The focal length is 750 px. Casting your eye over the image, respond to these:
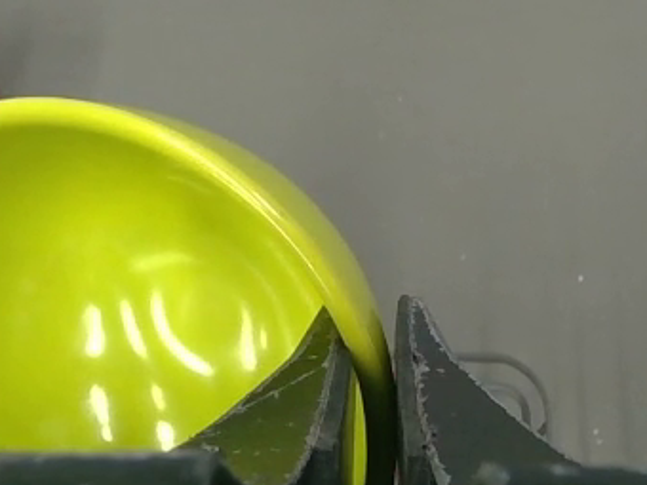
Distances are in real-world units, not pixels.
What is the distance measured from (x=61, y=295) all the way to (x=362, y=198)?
0.302 m

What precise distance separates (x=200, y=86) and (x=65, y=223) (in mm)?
373

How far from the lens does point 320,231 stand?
0.122 meters

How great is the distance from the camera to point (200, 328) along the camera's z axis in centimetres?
17.3

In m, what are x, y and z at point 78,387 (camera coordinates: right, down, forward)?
(-0.055, 0.033, 0.175)

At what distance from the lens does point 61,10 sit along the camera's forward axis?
0.578m

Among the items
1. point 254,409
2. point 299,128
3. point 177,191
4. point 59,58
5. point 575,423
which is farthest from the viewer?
point 59,58

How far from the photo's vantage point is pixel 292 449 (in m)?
0.078

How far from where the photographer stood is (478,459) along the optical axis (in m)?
0.073

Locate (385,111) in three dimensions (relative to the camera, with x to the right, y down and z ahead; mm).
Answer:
(40, -85, 477)

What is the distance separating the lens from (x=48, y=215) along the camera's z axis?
160mm

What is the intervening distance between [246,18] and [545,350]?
0.310m

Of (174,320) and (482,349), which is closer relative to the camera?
(174,320)

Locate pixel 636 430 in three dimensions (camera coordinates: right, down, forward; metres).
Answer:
(0.161, 0.097, 0.373)

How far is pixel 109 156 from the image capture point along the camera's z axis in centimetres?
15.0

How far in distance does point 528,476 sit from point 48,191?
13.9cm

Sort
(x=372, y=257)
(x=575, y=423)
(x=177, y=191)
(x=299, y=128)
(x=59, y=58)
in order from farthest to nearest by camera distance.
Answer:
1. (x=59, y=58)
2. (x=299, y=128)
3. (x=372, y=257)
4. (x=575, y=423)
5. (x=177, y=191)

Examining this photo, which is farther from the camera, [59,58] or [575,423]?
[59,58]

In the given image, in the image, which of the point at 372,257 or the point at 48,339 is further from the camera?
the point at 372,257

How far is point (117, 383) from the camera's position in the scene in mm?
176

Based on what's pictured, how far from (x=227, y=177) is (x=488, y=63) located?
15.56 inches

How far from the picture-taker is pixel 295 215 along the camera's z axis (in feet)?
0.372

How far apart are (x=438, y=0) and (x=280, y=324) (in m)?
0.389
